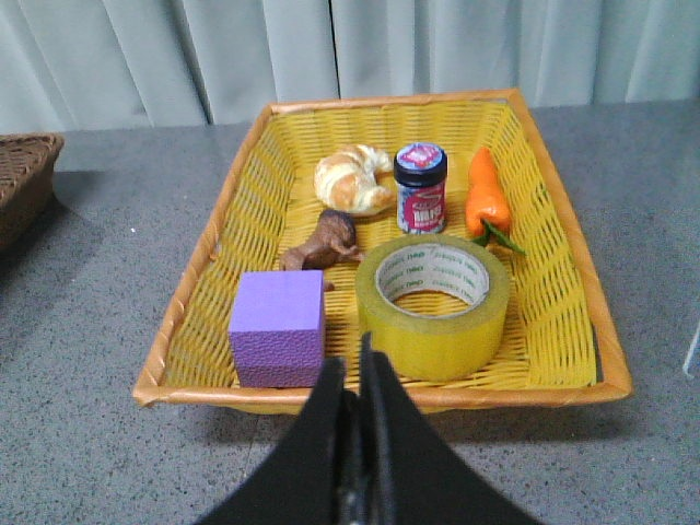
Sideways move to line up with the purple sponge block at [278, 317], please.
It's 4.9 cm to the left.
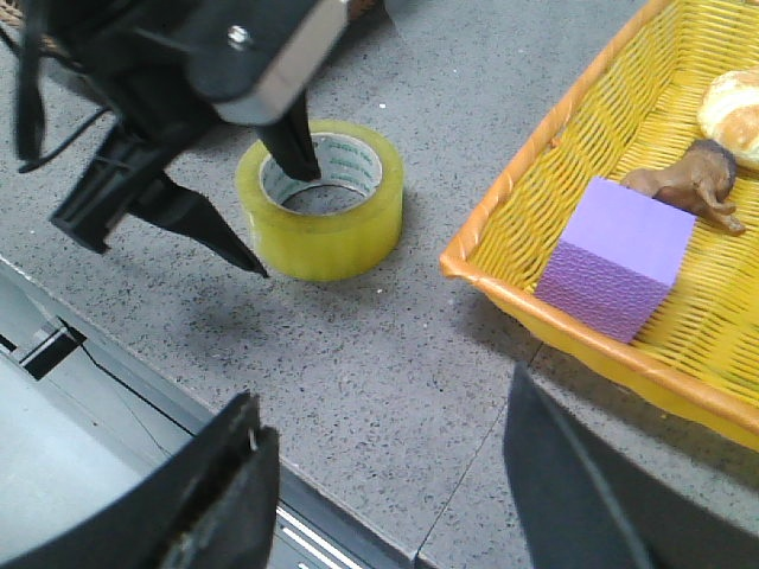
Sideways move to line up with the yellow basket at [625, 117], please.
It's 18.6 cm to the right.
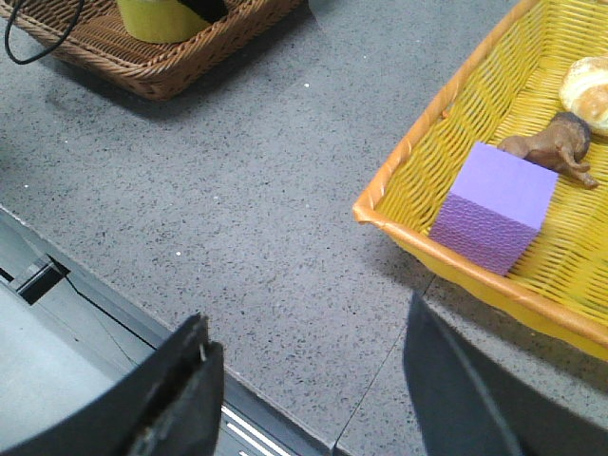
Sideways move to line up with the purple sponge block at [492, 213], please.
It's 11.9 cm to the right.
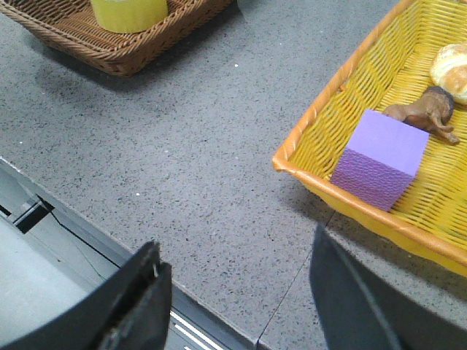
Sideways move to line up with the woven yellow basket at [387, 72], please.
It's 19.0 cm to the right.
